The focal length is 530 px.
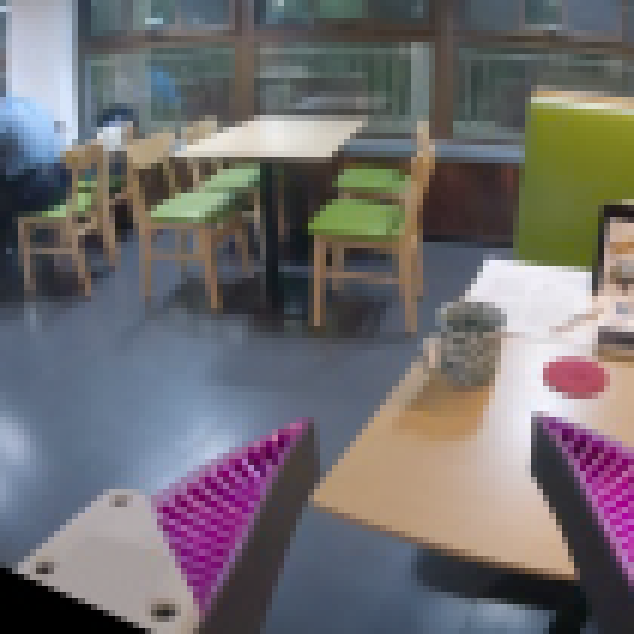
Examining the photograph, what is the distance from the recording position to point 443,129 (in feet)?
10.376

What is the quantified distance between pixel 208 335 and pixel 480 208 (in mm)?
1736

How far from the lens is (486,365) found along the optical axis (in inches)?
25.59

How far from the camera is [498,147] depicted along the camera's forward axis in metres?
2.928

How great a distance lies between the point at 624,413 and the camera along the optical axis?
1.873ft

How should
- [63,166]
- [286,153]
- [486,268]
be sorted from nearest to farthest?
[486,268] < [286,153] < [63,166]

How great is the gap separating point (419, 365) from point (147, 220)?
1.996 meters

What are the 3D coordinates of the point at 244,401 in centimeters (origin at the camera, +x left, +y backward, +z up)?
(27.3, -192.0, -31.4)

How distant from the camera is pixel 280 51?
3189 mm

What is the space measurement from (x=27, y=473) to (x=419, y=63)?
10.138ft

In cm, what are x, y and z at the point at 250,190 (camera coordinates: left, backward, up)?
(36.1, -270.3, 64.6)

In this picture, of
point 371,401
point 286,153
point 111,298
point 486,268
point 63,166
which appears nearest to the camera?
point 486,268

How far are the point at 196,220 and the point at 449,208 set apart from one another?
1539 millimetres

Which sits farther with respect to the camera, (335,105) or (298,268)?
(335,105)

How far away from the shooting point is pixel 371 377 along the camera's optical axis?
2007 millimetres

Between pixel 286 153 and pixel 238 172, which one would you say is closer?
pixel 286 153

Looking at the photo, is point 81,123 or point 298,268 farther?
point 81,123

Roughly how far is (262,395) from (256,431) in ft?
0.649

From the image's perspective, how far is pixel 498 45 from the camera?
277.9cm

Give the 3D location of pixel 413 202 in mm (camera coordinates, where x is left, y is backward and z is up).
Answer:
(-394, -2115, 471)

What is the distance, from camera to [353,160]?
3165 mm

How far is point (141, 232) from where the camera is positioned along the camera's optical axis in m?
2.482

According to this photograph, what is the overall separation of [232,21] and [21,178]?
5.979 ft
